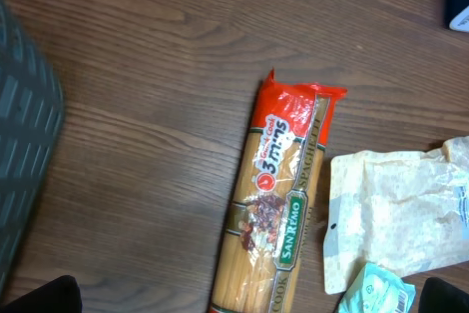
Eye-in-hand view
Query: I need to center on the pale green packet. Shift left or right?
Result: right
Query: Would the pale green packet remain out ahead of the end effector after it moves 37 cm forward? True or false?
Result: false
